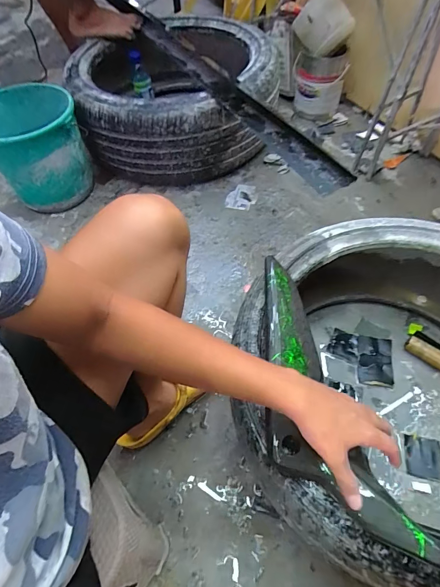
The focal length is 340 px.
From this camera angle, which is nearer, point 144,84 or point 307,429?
point 307,429

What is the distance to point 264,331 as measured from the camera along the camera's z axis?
54.6 centimetres

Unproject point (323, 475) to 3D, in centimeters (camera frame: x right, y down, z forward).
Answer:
(12.3, 21.5, 40.7)

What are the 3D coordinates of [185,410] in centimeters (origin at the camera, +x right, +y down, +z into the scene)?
(-7.1, 24.3, 71.4)

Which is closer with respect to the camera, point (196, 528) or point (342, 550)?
point (342, 550)

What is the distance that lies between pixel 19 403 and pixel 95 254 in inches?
6.55

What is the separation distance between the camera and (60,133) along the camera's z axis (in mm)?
866

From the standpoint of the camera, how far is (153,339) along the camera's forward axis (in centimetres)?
34.1

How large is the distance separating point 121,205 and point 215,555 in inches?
23.01

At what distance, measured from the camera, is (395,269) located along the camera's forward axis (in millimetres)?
795

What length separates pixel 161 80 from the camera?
123.5cm

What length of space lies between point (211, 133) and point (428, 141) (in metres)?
0.69

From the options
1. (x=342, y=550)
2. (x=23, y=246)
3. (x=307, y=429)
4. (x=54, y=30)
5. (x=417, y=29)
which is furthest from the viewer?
(x=54, y=30)

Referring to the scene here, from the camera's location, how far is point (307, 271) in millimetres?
631

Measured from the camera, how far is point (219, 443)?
68.0cm

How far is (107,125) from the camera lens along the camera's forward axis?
90.7 cm

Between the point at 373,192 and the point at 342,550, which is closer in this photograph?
the point at 342,550

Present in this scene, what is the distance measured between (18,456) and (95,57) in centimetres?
115.1

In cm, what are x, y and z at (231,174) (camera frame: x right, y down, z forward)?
(3.6, -37.3, 108.2)

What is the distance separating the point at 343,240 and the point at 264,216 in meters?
0.39

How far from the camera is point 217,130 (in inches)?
36.54

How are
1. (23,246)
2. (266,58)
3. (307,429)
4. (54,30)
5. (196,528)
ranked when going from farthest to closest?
(54,30), (266,58), (196,528), (307,429), (23,246)

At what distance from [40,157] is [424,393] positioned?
3.457ft
